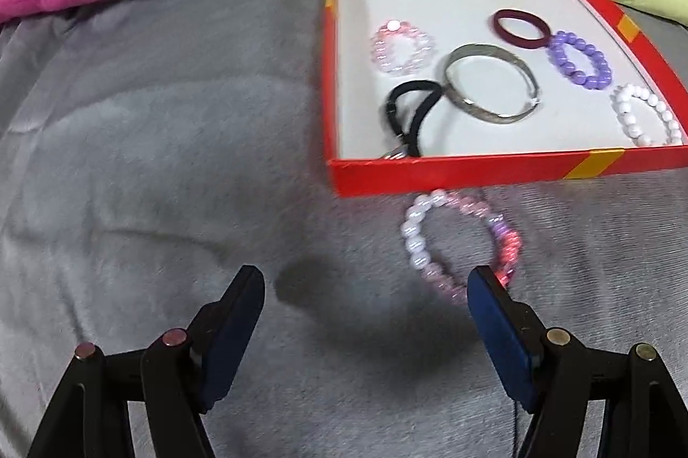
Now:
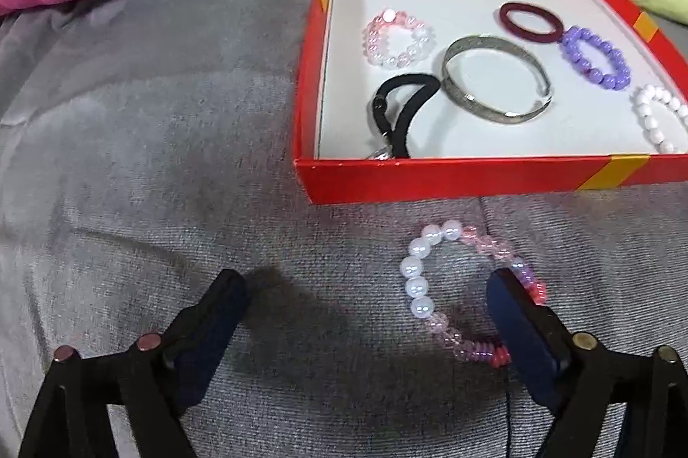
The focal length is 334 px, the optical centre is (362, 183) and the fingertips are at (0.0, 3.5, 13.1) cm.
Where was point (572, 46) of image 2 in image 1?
[559, 50]
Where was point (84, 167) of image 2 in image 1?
[113, 170]
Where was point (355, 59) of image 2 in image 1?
[365, 66]
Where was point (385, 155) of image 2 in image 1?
[401, 154]
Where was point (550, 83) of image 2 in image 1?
[538, 86]
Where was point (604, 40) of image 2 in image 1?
[588, 44]
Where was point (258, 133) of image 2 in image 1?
[284, 135]
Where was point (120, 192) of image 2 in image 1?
[155, 192]
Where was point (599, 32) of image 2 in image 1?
[584, 35]
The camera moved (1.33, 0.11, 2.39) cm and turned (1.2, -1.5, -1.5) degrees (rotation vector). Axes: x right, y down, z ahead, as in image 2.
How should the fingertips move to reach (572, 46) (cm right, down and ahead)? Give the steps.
Match in image 1: (559, 50)
Lens distortion: too large to triangulate
Depth by eye ≈ 17.2 cm
Right of the camera ≈ 13.7 cm
Down from the camera ≈ -8.9 cm
Offset = (right, down, depth) - fingertips = (13.7, -8.9, 17.2) - (0.0, 3.5, 13.1) = (13.7, -12.4, 4.1) cm
Between the fingers? no
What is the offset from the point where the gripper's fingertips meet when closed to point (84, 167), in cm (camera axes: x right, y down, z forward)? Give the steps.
Match in image 1: (113, 170)
Lens distortion: too large to triangulate
Depth by eye ≈ 14.9 cm
Right of the camera ≈ -16.8 cm
Down from the camera ≈ -0.9 cm
Offset = (right, down, depth) - fingertips = (-16.8, -0.9, 14.9) - (0.0, 3.5, 13.1) = (-16.8, -4.4, 1.8) cm
Between the fingers? no
